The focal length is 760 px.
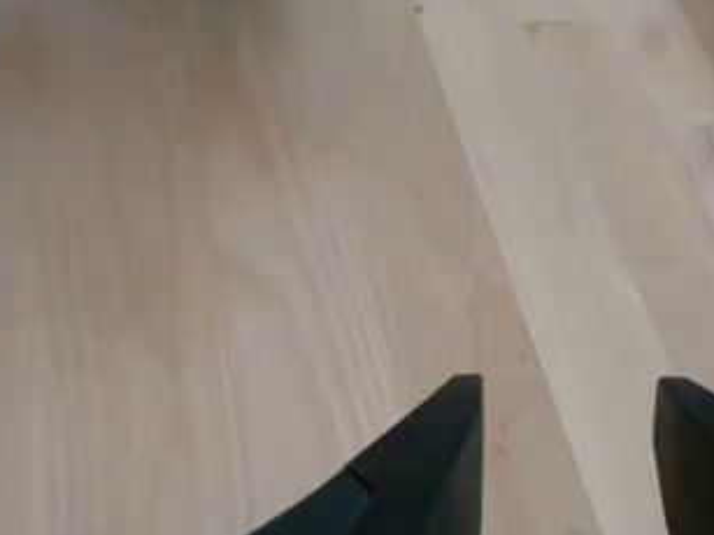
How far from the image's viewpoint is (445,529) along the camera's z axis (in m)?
0.07

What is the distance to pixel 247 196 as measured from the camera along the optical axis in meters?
0.26

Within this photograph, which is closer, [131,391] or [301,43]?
[131,391]

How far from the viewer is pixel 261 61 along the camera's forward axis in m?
0.29

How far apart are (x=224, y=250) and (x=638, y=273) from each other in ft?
0.47

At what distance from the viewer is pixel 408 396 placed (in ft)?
0.74

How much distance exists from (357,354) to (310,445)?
0.03m

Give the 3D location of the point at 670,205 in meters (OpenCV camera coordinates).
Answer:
(0.123, -0.024, 0.280)

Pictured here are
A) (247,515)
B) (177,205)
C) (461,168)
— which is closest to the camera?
(247,515)

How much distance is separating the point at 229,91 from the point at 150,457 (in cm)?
13.2

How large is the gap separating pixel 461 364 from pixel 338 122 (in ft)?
0.33

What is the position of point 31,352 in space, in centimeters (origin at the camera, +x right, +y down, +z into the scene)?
(-8.5, 2.3, 22.1)

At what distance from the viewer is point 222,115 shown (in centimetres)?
27.3

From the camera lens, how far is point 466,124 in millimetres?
287

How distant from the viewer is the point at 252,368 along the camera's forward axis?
0.23m

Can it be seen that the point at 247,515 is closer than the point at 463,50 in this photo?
Yes

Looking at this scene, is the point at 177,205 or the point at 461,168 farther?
the point at 461,168

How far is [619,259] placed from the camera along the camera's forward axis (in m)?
0.26

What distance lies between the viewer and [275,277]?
24.2 cm

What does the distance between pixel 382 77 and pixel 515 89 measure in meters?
0.05

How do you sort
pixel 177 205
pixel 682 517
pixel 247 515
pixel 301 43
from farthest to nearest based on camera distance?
pixel 301 43 > pixel 177 205 > pixel 247 515 > pixel 682 517

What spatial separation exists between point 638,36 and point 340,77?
0.14 m

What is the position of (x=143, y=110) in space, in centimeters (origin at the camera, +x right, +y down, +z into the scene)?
(-6.9, -5.2, 27.0)
